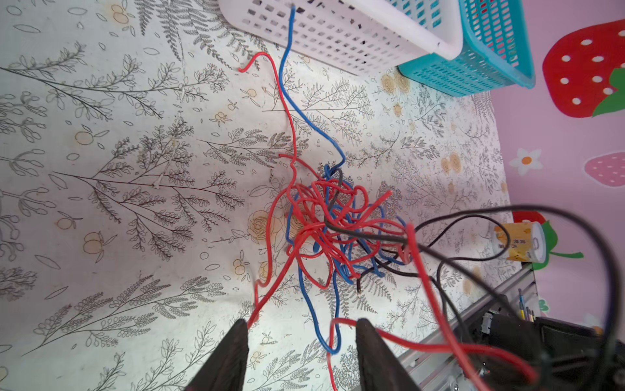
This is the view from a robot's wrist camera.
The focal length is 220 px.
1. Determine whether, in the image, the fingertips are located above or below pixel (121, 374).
Above
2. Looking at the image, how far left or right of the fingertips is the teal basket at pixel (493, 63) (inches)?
9.7 inches to the right
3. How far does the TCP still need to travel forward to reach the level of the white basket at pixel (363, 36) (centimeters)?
~18.4 centimeters
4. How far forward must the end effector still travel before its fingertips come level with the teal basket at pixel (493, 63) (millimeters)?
~259 millimeters
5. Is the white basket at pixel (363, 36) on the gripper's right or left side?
Right
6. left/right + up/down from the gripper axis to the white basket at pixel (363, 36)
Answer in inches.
2.3 inches to the right and 5.1 inches up
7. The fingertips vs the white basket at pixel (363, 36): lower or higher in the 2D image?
Lower
